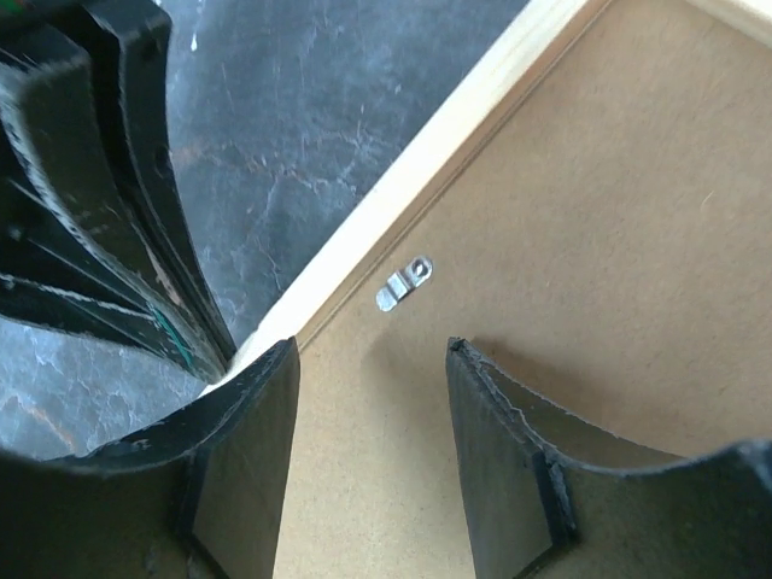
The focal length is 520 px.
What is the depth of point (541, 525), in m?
0.06
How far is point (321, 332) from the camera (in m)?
0.18
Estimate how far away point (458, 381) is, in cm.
12.6
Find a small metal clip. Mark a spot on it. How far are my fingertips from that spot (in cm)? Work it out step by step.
Where the fingertips would meet: pixel (371, 350), depth: about 15.0 cm
Small metal clip: pixel (407, 280), depth: about 16.7 cm
Forward = object depth - fingertip depth = 16.7 - 15.0 = 1.7 cm
Right of the fingertips: about 1.1 cm
Down from the fingertips: about -2.0 cm
Straight-line distance = sqrt(forward^2 + right^2 + down^2) = sqrt(1.7^2 + 1.1^2 + (-2.0)^2) = 2.8 cm
